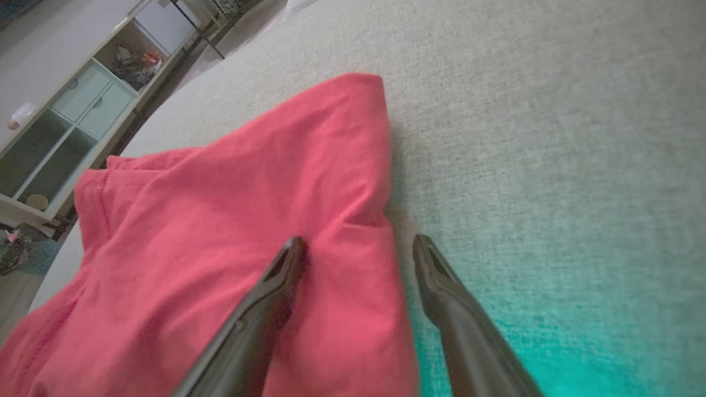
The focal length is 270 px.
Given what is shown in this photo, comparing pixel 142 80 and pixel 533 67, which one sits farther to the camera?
pixel 142 80

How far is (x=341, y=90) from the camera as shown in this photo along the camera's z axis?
0.102 meters

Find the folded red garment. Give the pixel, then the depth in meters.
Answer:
[220,193], 0.108 meters

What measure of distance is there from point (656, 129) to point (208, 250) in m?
0.153

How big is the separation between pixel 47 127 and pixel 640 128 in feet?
7.930

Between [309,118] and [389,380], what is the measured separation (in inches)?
3.46

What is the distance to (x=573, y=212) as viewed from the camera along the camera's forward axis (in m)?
0.082

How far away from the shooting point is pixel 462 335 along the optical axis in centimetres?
6.5

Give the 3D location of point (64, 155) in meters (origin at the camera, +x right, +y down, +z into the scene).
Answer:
(-1.769, -0.260, 1.594)

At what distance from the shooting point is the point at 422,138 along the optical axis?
120mm

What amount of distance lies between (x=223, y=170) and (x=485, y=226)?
9.9 cm

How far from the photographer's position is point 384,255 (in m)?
0.085

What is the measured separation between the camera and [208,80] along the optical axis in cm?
34.5

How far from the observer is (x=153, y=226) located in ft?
0.365

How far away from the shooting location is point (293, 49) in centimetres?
24.1

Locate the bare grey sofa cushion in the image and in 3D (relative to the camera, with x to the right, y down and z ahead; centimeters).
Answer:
(551, 138), at (6.9, -2.0, 9.4)

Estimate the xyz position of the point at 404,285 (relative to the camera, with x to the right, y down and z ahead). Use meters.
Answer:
(0.018, 0.031, 0.096)

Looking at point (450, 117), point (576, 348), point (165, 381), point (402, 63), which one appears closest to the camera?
point (576, 348)
